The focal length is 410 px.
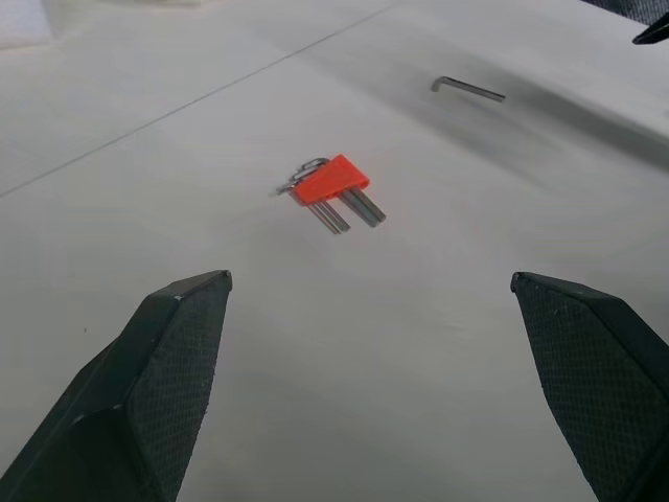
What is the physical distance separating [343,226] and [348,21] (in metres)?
0.29

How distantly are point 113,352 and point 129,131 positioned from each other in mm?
256

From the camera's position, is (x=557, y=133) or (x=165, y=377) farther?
(x=557, y=133)

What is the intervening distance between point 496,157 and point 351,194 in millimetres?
131

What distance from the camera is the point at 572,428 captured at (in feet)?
0.25

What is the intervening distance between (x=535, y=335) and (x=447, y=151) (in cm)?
24.4

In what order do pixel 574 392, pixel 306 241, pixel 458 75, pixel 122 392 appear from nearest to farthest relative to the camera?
1. pixel 122 392
2. pixel 574 392
3. pixel 306 241
4. pixel 458 75

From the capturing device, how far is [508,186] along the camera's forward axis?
298mm

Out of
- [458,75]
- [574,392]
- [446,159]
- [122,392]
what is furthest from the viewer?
[458,75]

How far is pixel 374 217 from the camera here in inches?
10.14

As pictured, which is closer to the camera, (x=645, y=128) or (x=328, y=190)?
(x=328, y=190)

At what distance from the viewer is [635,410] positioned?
6.2cm

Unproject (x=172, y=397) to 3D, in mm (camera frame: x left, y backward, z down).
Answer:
(27, -68, 24)

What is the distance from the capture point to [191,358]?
0.08 metres

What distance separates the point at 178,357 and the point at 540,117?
39.3 cm

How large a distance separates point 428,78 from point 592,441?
14.34 inches

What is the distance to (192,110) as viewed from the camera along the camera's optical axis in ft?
0.98

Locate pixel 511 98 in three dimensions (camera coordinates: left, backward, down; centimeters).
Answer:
(-16.4, -38.0, -14.4)

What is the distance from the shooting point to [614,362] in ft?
0.22

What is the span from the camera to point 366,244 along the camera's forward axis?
0.24 m

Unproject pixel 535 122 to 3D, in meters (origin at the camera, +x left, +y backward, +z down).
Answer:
(-0.177, -0.361, -0.115)

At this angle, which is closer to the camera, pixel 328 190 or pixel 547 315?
pixel 547 315

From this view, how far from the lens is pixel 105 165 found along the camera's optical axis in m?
0.25
